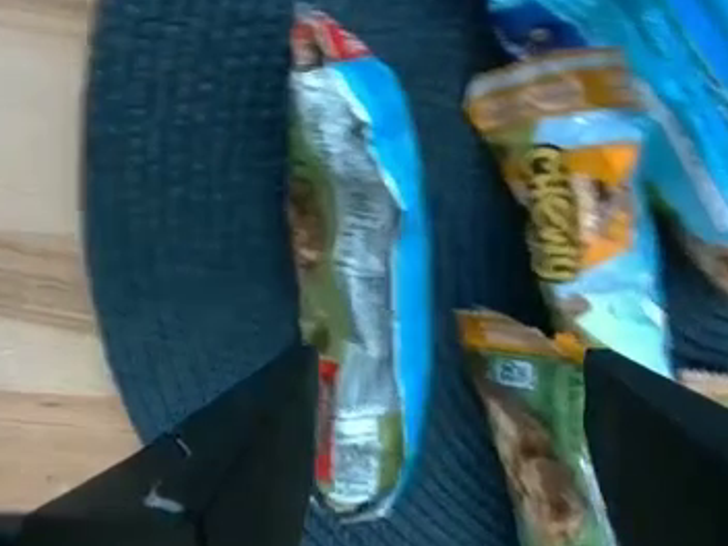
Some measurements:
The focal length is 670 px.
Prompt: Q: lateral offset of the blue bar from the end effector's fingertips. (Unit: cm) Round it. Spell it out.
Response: left two centimetres

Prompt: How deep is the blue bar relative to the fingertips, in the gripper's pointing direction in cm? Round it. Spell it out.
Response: four centimetres

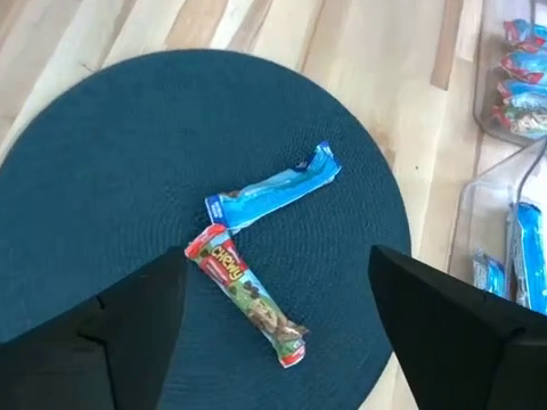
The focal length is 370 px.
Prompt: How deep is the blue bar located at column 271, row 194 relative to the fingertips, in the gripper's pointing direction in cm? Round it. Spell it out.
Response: twenty-one centimetres

